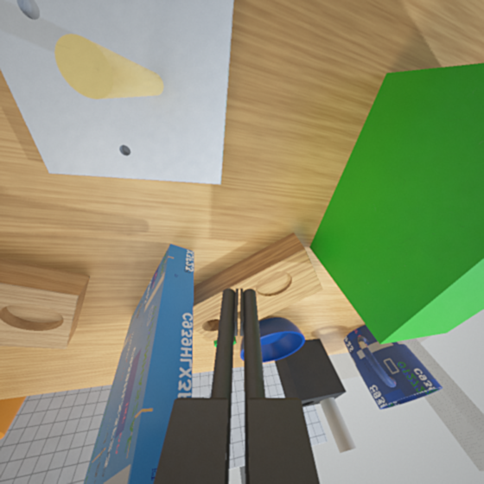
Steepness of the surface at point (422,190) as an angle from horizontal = 90 deg
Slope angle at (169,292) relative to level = 90 deg
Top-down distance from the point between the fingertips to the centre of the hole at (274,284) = 6 centimeters
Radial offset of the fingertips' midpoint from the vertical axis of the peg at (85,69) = 10 centimeters
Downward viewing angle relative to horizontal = 50 deg
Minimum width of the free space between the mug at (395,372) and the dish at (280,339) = 9 centimeters
